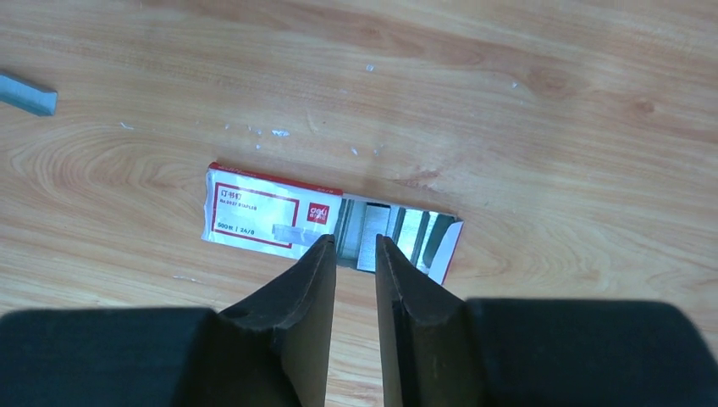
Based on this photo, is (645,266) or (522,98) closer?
(522,98)

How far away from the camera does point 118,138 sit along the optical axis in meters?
0.186

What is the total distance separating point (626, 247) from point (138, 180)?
26.3cm

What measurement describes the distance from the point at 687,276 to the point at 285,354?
0.237 m

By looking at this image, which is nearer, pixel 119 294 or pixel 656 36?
pixel 656 36

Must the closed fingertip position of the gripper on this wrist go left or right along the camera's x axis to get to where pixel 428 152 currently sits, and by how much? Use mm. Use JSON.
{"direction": "right", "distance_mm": 43}

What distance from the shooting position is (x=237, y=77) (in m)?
0.175

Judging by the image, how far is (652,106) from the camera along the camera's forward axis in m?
0.172

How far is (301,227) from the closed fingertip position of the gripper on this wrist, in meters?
0.040

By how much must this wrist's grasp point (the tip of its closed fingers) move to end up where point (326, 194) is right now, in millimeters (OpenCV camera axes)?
(-8, -21, 30)

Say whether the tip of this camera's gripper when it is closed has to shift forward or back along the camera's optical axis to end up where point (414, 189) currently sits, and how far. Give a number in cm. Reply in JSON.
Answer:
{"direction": "forward", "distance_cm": 3.9}

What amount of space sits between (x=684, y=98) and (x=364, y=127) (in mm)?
152

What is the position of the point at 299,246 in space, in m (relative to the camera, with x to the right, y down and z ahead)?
(-0.029, 0.023, 0.186)

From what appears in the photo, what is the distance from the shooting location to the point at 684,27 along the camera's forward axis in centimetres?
16.2

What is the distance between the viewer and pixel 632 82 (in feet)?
0.554

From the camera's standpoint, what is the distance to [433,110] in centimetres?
17.6

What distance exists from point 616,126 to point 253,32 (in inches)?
7.08

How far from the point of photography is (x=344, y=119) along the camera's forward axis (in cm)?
17.9

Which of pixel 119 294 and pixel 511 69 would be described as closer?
pixel 511 69

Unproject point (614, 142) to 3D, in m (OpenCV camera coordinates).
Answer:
(0.128, -0.029, 0.177)

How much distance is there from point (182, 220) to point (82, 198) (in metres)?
0.056

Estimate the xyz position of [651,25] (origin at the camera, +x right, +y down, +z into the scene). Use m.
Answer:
(0.133, -0.079, 0.162)

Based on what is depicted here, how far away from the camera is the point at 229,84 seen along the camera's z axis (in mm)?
176

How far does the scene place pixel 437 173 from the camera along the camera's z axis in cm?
18.5

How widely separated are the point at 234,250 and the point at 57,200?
100mm
